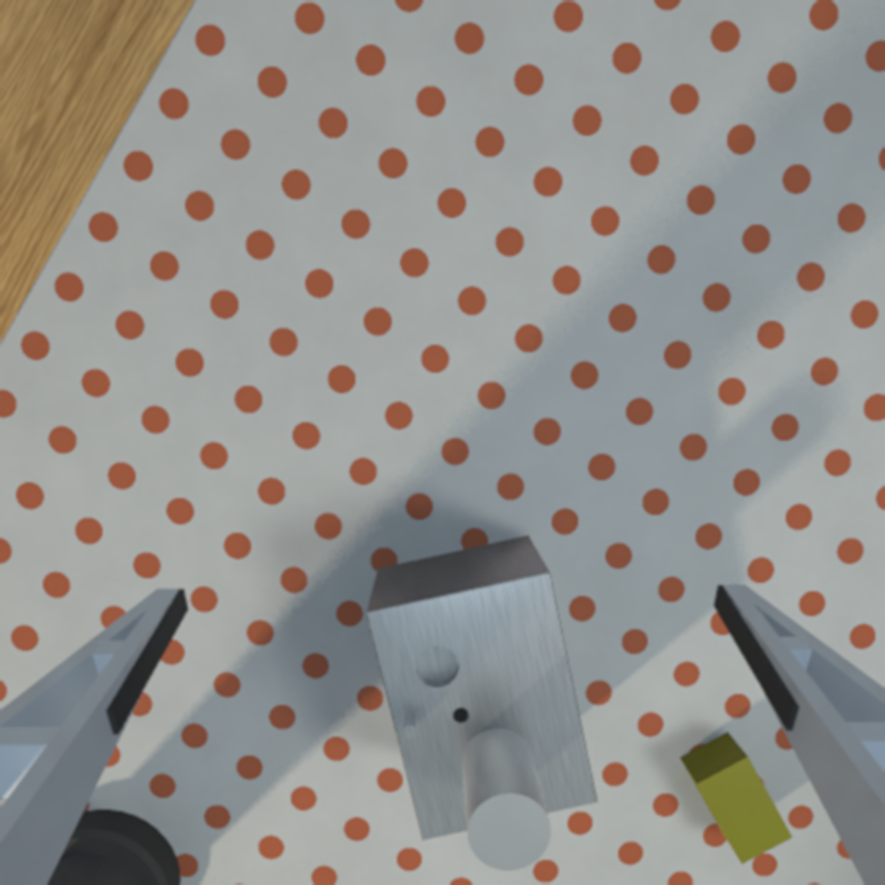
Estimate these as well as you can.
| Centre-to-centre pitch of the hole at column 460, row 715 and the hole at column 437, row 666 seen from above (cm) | 2.8 centimetres |
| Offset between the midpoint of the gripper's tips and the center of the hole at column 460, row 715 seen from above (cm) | 12.5 centimetres |
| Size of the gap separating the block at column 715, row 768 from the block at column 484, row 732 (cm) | 7.2 centimetres |
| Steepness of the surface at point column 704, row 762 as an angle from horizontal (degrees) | 90 deg |
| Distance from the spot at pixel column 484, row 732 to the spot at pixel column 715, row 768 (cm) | 15.6 centimetres |
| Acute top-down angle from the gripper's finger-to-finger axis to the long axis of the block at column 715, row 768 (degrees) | 61 deg |
